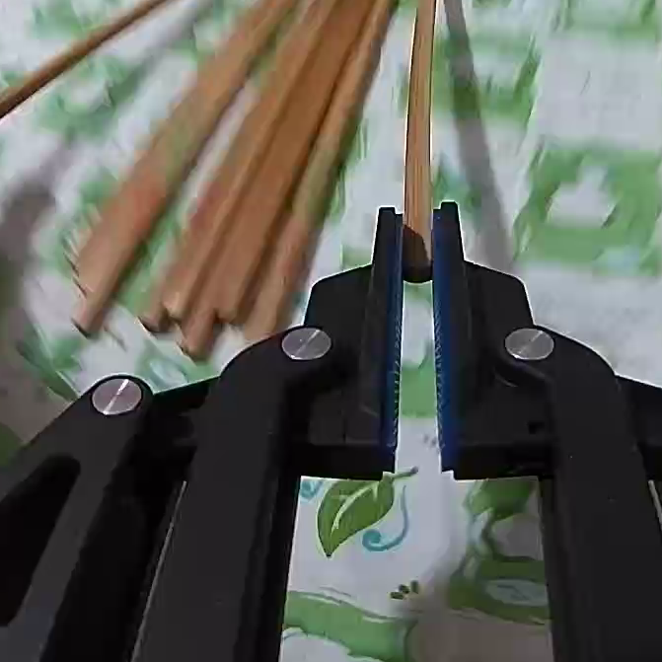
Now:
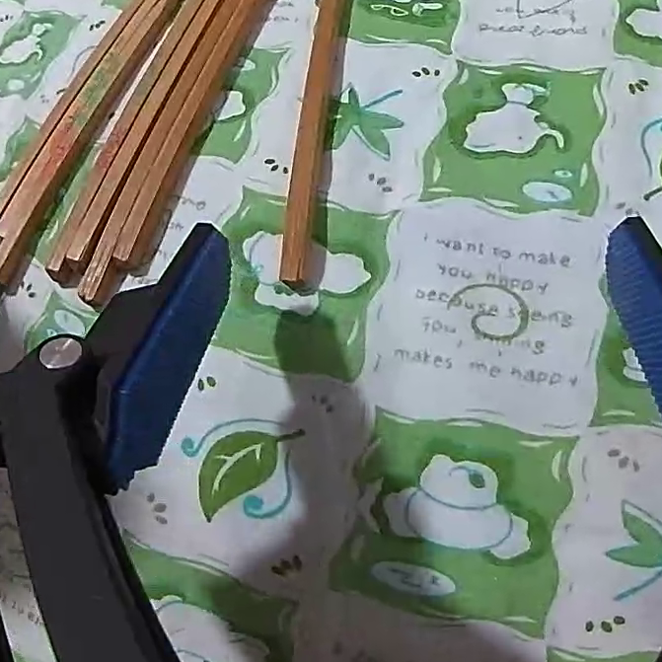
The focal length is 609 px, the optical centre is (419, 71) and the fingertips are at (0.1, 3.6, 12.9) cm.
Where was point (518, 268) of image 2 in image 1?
[602, 323]
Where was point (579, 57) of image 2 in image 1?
[641, 139]
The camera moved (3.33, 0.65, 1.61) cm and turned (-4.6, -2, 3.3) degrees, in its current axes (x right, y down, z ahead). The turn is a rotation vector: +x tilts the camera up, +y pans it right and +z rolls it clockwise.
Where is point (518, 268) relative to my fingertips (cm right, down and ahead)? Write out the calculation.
Match in image 1: (602, 323)
Lens distortion: too large to triangulate
Depth by eye ≈ 12.9 cm
Right of the camera ≈ 2.2 cm
Down from the camera ≈ 4.4 cm
From the fingertips = (right, down, depth) - fingertips = (2.2, 4.4, 12.9) - (0.1, 3.6, 12.9) = (2.1, 0.8, 0.0) cm
Would closing now pinch that exact spot? maybe
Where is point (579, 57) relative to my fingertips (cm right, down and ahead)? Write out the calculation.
Match in image 1: (641, 139)
Lens distortion: too large to triangulate
Depth by eye ≈ 16.6 cm
Right of the camera = (x - centre x) × depth / focal length = (579 - 419) × 16.6 / 609 = 4.4 cm
Down from the camera = (y - centre y) × depth / focal length = (57 - 71) × 16.6 / 609 = -0.4 cm
From the fingertips = (right, down, depth) - fingertips = (4.4, -0.4, 16.6) - (0.1, 3.6, 12.9) = (4.3, -4.0, 3.7) cm
Would closing now pinch that exact spot? no
